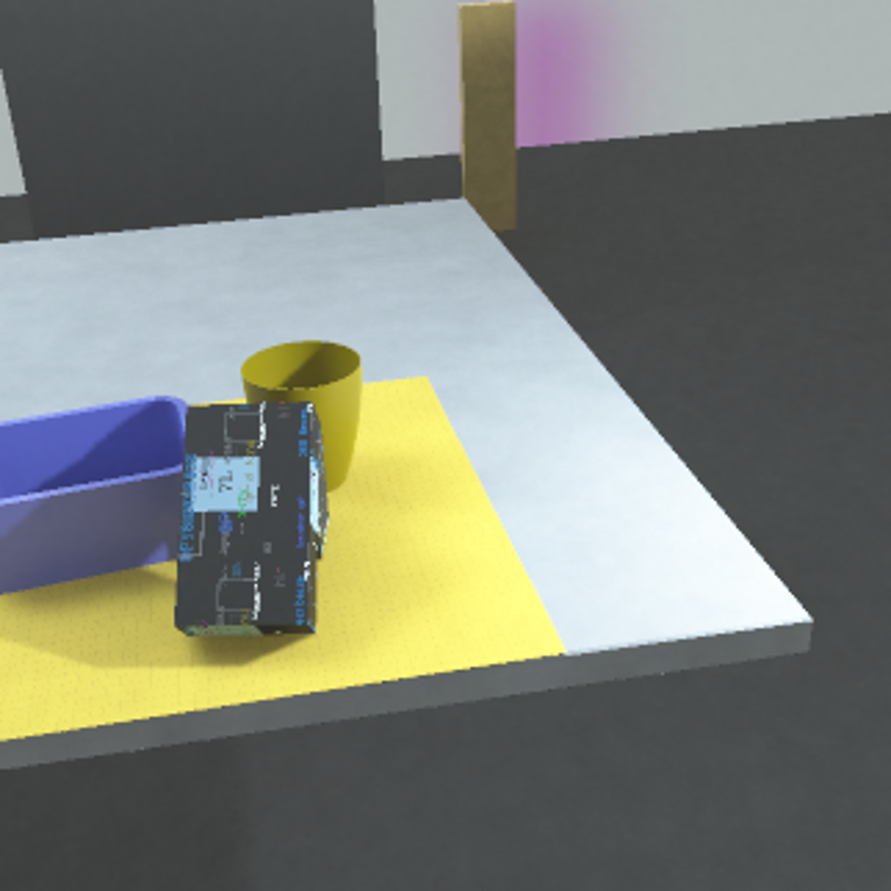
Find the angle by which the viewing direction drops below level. 28 degrees
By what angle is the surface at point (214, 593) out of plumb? 47 degrees
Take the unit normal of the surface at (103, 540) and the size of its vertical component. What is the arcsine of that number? 0 degrees
